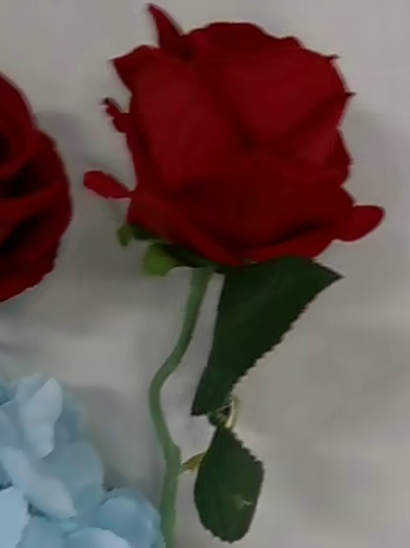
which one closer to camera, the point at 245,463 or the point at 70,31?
point at 245,463

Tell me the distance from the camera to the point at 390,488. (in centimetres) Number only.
22.2

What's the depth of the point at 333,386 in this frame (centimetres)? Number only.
22.3

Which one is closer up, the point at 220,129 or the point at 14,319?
point at 220,129

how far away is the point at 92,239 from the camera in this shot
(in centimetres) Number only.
24.0

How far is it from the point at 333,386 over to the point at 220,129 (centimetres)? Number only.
10.9

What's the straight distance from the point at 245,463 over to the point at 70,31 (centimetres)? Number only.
16.3

